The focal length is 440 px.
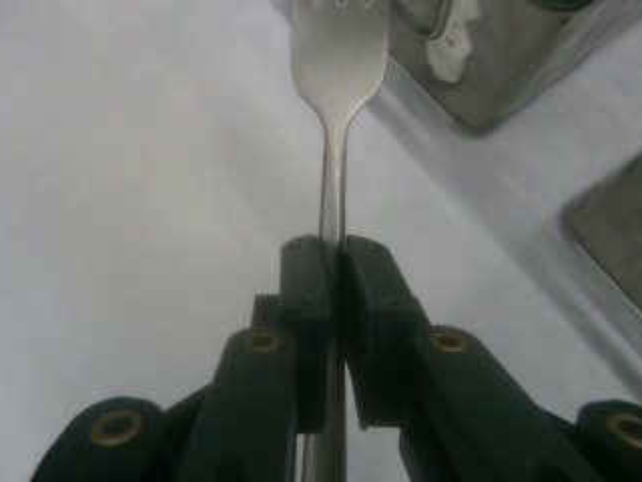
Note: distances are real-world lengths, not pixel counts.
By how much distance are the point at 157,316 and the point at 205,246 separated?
3.6 cm

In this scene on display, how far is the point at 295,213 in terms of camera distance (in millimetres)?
187

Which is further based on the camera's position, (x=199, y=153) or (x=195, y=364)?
(x=199, y=153)

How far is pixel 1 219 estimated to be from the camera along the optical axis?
191 mm

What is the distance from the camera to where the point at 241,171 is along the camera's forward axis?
192 mm

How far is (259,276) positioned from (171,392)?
0.059 m

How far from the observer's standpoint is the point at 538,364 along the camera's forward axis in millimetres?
170

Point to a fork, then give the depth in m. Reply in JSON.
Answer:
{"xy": [340, 69], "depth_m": 0.094}

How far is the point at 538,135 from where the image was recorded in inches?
7.48

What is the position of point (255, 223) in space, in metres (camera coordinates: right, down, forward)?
(-0.028, -0.007, 0.186)

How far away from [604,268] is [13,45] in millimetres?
290

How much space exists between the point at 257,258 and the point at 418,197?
0.236ft

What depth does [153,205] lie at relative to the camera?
0.190 m

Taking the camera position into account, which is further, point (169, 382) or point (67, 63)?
point (67, 63)

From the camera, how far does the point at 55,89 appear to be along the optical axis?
0.674 ft

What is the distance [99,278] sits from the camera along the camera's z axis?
0.184m

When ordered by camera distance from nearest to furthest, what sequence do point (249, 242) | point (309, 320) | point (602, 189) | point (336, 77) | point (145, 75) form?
point (309, 320)
point (336, 77)
point (602, 189)
point (249, 242)
point (145, 75)

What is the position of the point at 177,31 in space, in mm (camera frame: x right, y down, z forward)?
(-71, -103, 210)
